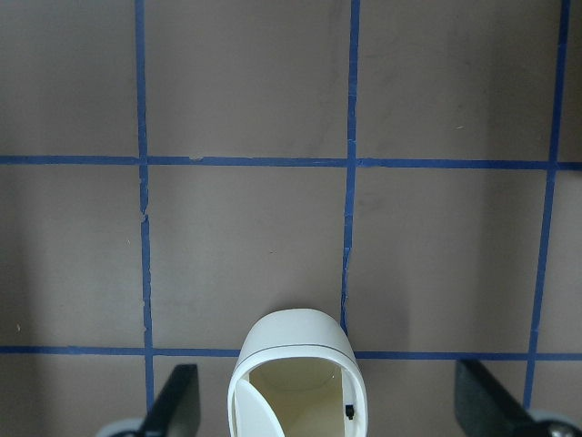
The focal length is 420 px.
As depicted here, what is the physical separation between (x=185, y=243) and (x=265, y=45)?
0.810 feet

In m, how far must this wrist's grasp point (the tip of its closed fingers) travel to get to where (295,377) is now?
0.390

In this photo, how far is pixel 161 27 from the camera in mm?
467

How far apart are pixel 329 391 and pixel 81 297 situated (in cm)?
32.5

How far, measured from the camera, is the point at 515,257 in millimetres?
508

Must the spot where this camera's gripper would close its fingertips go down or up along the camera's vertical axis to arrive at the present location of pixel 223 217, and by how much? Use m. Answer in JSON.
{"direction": "up", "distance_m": 0.058}

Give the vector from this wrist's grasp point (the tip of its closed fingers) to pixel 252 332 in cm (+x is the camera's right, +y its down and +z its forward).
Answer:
(-5.9, 6.9, 30.2)

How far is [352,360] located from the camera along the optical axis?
1.314 feet

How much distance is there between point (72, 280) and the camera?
0.514 metres

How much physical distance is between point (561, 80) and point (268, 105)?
0.335 m

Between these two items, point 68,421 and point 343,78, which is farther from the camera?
point 68,421

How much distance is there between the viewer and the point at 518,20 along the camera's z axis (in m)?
0.467

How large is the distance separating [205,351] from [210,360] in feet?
0.041

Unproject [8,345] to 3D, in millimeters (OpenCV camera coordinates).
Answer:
(-363, 164, 526)

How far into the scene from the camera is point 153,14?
18.29 inches

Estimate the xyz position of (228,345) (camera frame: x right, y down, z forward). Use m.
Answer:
(-0.085, 0.162, 0.525)

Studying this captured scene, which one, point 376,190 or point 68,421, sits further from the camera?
point 68,421

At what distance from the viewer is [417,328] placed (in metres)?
0.521

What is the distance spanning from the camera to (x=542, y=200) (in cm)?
49.7

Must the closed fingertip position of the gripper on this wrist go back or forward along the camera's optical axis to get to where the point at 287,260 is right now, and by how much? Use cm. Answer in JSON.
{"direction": "forward", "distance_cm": 34.9}

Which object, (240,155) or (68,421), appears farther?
(68,421)

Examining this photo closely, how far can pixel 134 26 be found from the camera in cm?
46.6

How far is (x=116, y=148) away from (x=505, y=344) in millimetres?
528

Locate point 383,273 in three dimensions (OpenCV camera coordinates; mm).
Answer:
(105, 70, 511)

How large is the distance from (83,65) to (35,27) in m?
0.065
